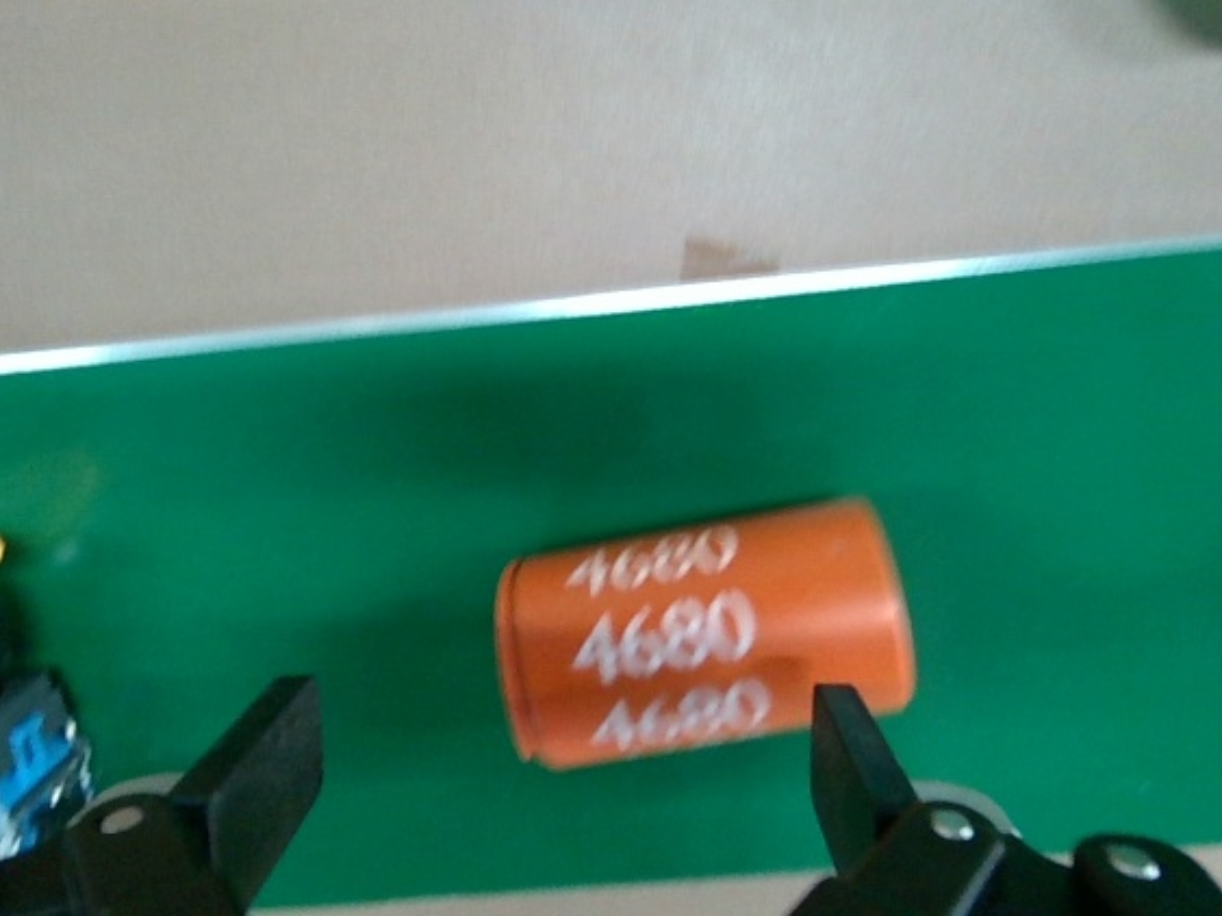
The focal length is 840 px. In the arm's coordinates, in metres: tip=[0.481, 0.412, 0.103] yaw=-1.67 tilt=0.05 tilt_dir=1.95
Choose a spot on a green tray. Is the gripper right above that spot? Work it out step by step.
Green tray: pixel (1082, 443)
Spot straight below the gripper: (579, 685)
Gap right in the picture ≈ 0.112 m
Gap up in the picture ≈ 0.044 m
Picture right, in the arm's axes = (cos(yaw), sin(yaw)) = (cos(-1.67), sin(-1.67)) = (-0.099, -0.995)
Picture up, in the arm's axes = (-sin(yaw), cos(yaw)) = (0.995, -0.099)
Move = gap right × picture right + gap up × picture up = 0.112 × (-0.099, -0.995) + 0.044 × (0.995, -0.099) = (0.033, -0.116) m
Goal = tip + move = (0.481, 0.412) + (0.033, -0.116) = (0.514, 0.296) m
Length of the move = √(0.033² + (-0.116)²) = 0.121 m
Lined up (within 0.02 m)? 0.121 ≥ 0.02, so no
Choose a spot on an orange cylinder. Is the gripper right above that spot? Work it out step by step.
Orange cylinder: pixel (680, 639)
Spot straight below the gripper: (579, 685)
Gap right in the picture ≈ 0.021 m
Gap up in the picture ≈ 0.010 m
Picture right, in the arm's axes = (cos(yaw), sin(yaw)) = (cos(-1.67), sin(-1.67)) = (-0.099, -0.995)
Picture up, in the arm's axes = (-sin(yaw), cos(yaw)) = (0.995, -0.099)
Move = gap right × picture right + gap up × picture up = 0.021 × (-0.099, -0.995) + 0.010 × (0.995, -0.099) = (0.008, -0.022) m
Goal = tip + move = (0.481, 0.412) + (0.008, -0.022) = (0.489, 0.390) m
Length of the move = √(0.008² + (-0.022)²) = 0.023 m
Lined up (within 0.02 m)? 0.023 ≥ 0.02, so no
